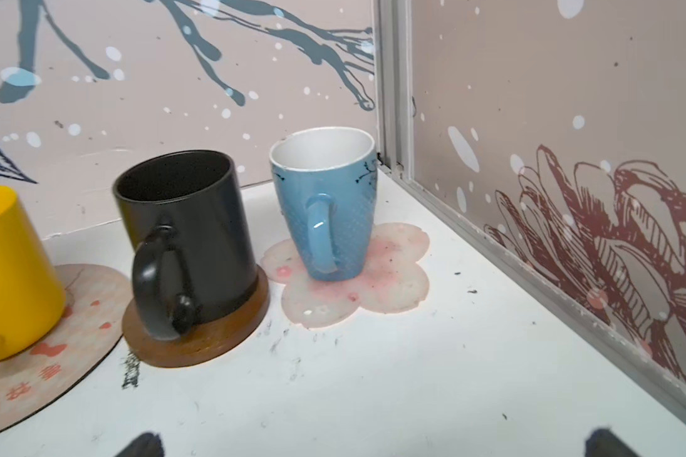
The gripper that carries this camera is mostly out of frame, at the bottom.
- How far am I from the thin translucent-looking flower at 354,290, measured at the fingertips? Give it in mm. Format: JSON
- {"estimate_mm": 254}
